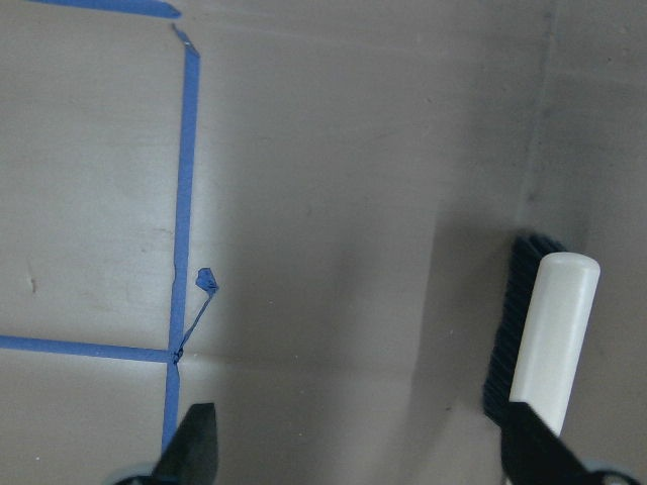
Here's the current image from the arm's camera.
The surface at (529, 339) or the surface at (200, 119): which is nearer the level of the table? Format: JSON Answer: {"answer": "surface at (200, 119)"}
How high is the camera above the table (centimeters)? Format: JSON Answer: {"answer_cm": 33.0}
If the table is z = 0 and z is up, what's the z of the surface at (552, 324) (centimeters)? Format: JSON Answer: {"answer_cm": 5.6}
